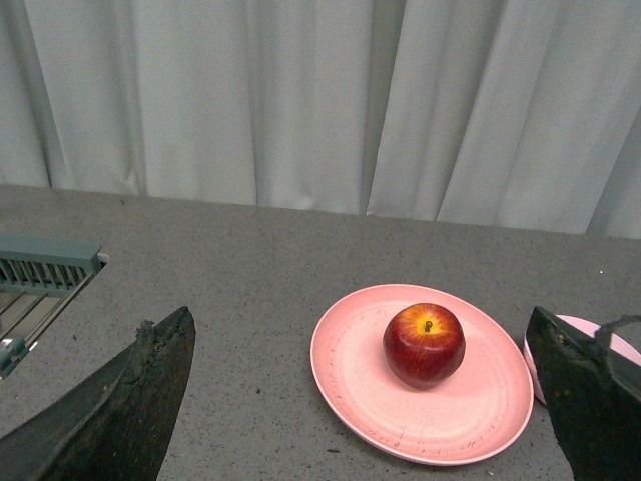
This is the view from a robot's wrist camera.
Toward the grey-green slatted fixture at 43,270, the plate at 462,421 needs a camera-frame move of 561 millimeters to the left, 133 millimeters up and 222 millimeters forward.
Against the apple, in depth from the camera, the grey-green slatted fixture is farther.
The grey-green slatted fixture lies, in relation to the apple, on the left side of it in the image.
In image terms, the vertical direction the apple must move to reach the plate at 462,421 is down.
